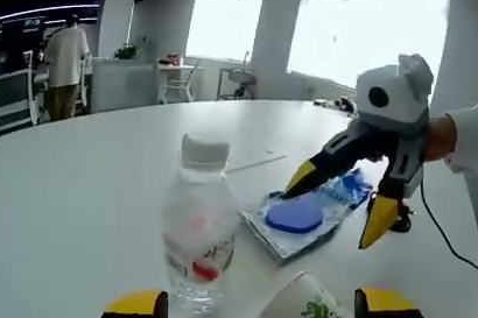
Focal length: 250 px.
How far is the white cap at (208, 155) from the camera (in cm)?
15.8
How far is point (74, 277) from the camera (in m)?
0.207
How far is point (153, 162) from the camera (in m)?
0.481
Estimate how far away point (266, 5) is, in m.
2.685
